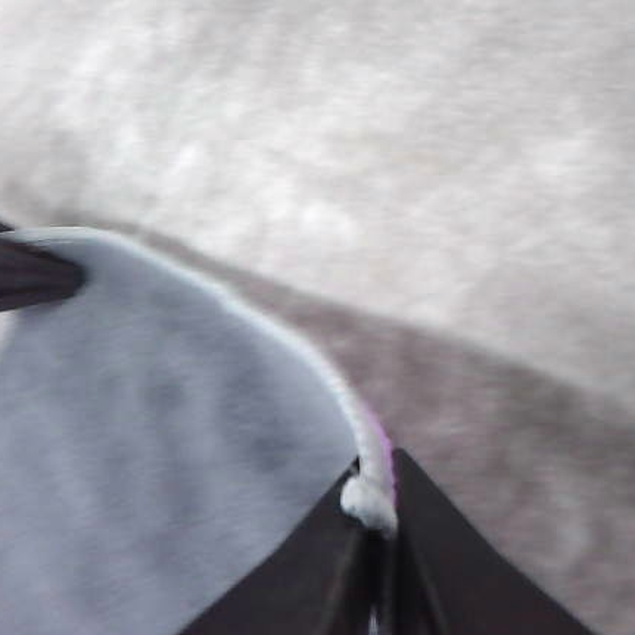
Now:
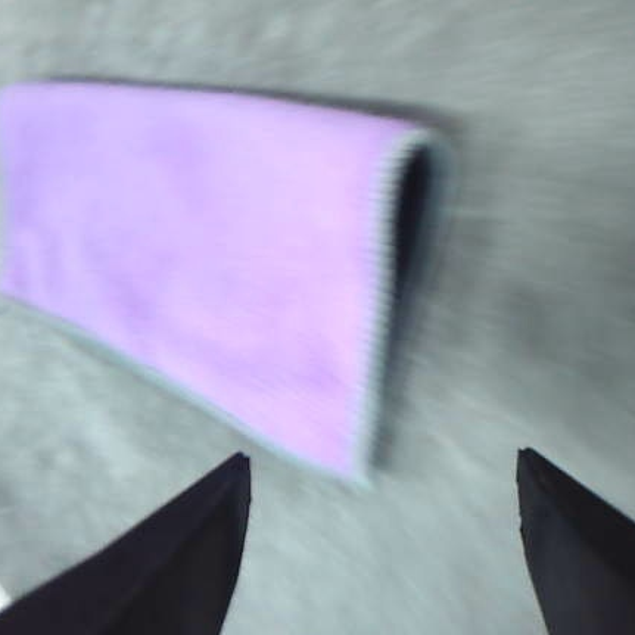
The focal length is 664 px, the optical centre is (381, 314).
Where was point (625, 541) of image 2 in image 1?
on the gripper
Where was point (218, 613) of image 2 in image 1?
on the gripper
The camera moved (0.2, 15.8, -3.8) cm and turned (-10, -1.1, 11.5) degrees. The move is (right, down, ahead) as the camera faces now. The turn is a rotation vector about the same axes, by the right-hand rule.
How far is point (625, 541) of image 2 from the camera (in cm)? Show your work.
Match in image 1: it moves with the camera, so can't triangulate
Depth by eye ≈ 9.0 cm
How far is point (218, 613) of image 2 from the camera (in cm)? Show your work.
Match in image 1: it moves with the camera, so can't triangulate
Depth by eye ≈ 10.5 cm
